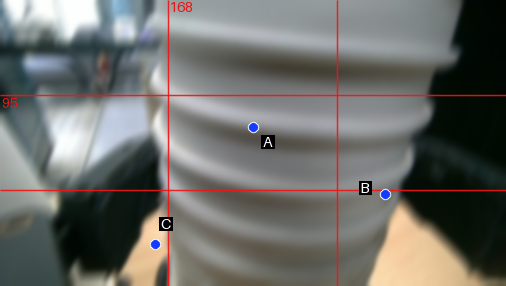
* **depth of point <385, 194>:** 6.2 cm
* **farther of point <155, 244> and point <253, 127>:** point <155, 244>
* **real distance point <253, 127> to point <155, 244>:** 31.2 cm
